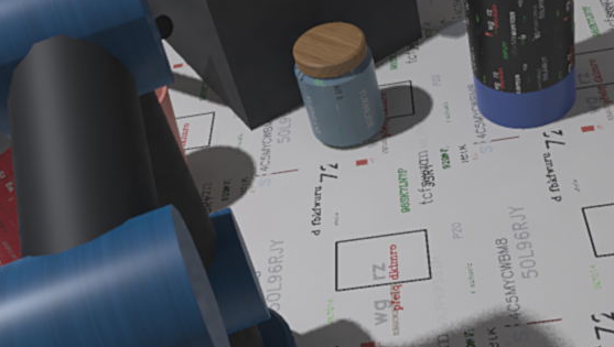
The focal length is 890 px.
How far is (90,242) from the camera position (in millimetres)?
340

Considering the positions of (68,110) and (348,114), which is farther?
(348,114)

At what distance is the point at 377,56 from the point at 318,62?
0.15 meters

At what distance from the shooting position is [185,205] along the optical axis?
49.4 centimetres

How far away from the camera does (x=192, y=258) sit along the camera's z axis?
0.36 meters

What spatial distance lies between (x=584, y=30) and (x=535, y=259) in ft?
0.95

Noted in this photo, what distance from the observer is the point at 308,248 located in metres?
0.71

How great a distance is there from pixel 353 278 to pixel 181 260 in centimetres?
37.1

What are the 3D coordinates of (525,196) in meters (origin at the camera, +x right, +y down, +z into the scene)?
(0.174, 0.018, 0.703)

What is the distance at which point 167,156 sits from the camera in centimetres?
47.1

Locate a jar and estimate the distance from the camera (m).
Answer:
(338, 84), 0.739 m

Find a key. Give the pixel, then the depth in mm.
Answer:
(449, 29), 884 mm

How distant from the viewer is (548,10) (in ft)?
2.23

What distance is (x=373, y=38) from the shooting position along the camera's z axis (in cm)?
85.6

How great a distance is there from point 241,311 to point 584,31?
0.48 m

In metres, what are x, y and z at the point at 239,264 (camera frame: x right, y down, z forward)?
(-0.040, 0.054, 0.528)

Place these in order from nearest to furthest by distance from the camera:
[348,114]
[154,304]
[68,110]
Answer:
1. [154,304]
2. [68,110]
3. [348,114]

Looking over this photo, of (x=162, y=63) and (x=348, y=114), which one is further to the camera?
(x=348, y=114)

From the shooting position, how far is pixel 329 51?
742mm
